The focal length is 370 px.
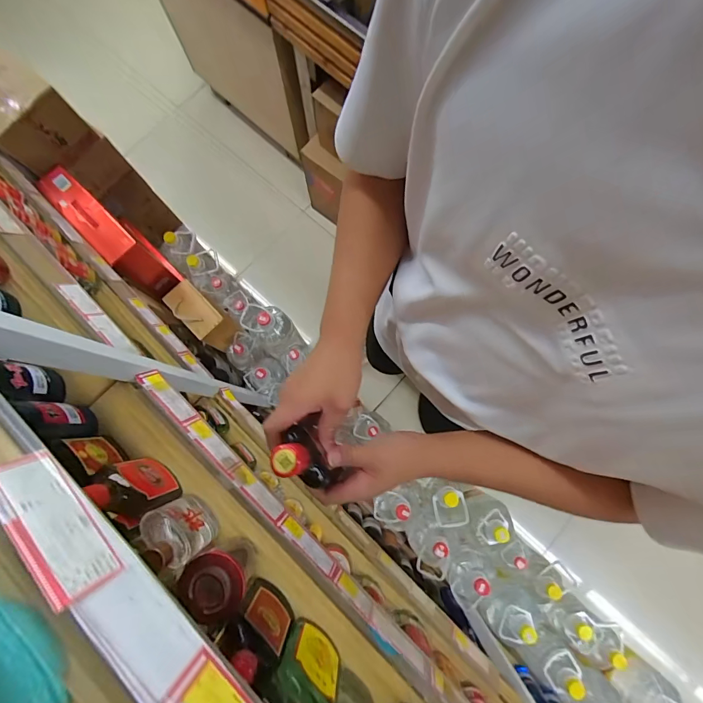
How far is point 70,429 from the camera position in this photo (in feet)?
1.478

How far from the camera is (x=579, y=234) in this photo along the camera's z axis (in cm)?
19.7

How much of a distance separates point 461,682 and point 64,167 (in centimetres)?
162.0

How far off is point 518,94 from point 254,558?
20.39 inches

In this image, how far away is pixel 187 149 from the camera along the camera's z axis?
1666 mm

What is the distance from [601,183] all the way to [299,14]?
3.352ft

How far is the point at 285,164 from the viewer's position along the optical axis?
1694 millimetres

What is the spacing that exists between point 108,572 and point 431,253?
12.21 inches

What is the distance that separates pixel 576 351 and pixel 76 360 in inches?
18.69

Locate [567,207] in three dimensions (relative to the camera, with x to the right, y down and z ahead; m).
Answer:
(0.113, -0.075, 0.193)

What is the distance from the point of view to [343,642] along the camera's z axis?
44.9cm

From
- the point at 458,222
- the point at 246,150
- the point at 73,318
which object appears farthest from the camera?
the point at 246,150

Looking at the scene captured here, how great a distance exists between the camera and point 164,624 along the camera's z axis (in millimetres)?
206

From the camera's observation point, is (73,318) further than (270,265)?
No

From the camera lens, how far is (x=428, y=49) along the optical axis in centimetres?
21.0

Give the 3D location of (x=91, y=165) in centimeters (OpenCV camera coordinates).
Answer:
(-80.0, -57.2, 113.2)

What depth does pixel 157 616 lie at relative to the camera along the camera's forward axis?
8.16 inches

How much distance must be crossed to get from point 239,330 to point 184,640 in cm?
118.4

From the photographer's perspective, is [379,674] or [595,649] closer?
[379,674]

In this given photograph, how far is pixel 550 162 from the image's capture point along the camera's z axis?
0.184 metres

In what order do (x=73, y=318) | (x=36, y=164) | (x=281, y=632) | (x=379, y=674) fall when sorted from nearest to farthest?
1. (x=281, y=632)
2. (x=379, y=674)
3. (x=73, y=318)
4. (x=36, y=164)

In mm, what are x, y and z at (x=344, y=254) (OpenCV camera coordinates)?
(-7, -104, 392)

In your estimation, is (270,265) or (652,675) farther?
(270,265)
